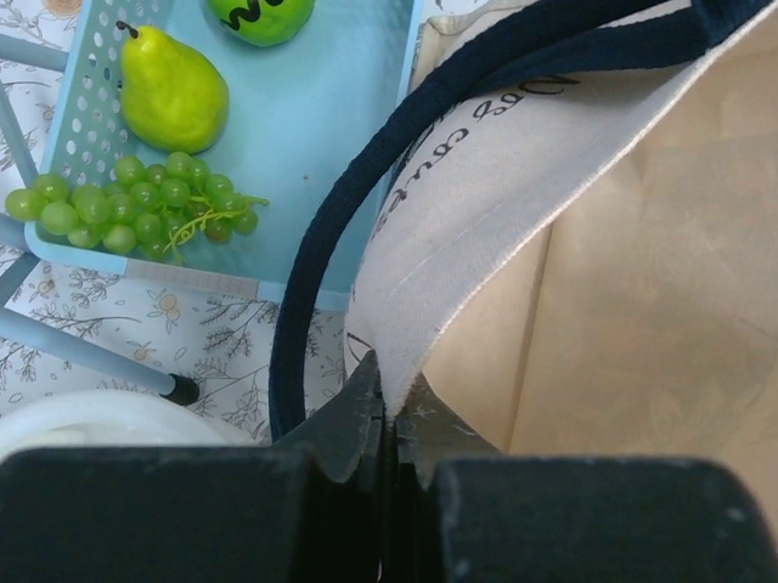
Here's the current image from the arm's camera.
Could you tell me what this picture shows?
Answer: A dark gripper pinches the rim of a cream cloth bag with navy handles, beside a light blue basket of green fruit on a floral-patterned surface.
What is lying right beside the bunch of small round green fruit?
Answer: A yellow-green pear is next to it.
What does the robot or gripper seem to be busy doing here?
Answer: It seems to be gripping the edge of a cloth bag, perhaps to hold it open or move it.
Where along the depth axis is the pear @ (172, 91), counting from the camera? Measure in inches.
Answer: Approx. 13 inches
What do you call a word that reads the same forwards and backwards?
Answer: A palindrome
